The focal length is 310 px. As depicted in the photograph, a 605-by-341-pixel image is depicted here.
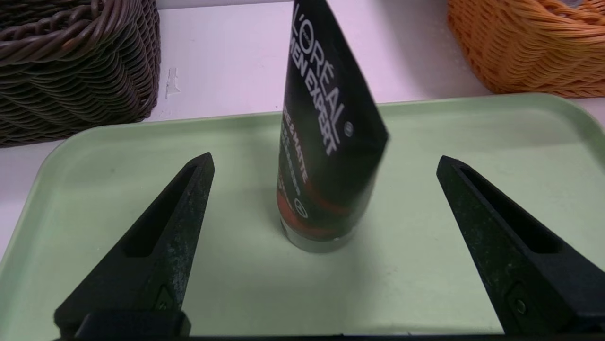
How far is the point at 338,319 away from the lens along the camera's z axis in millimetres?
160

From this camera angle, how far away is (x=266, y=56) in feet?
0.90

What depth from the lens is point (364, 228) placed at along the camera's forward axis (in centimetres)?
18.6

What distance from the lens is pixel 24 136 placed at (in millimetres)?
210

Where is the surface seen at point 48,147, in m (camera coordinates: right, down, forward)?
(-0.187, -0.019, 0.222)

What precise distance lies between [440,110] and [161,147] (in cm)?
20.8

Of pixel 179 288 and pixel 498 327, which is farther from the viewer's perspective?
pixel 498 327

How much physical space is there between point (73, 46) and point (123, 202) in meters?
0.10

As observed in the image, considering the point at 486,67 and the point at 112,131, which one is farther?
the point at 486,67

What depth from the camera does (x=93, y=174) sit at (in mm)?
206

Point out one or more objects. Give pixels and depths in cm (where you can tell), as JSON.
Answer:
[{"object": "green tray", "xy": [469, 266]}, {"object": "black cosmetic tube", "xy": [326, 142], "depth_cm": 8.9}]

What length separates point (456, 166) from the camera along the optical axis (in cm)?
11.0

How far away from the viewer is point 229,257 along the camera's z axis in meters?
0.18

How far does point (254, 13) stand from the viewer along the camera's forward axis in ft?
1.02

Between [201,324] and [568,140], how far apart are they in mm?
274

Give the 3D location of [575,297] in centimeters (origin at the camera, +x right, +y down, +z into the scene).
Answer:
(5.8, 2.6, 6.4)

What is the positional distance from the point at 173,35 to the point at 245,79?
0.10 metres

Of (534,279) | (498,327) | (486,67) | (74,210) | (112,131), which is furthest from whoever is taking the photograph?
(486,67)
